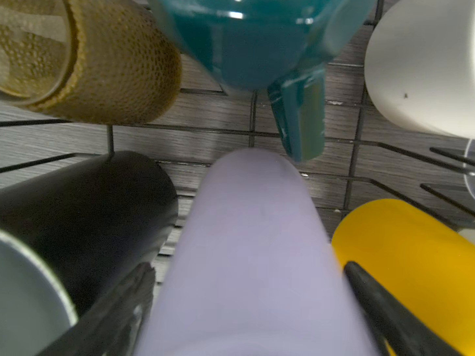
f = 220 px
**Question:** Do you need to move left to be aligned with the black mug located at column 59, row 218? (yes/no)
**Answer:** Yes.

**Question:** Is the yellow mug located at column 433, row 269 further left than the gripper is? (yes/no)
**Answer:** No.

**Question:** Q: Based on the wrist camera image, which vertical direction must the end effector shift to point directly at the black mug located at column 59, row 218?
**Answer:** In the picture, up.

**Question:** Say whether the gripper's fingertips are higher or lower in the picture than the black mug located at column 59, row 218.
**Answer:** The gripper's fingertips are lower in the picture.

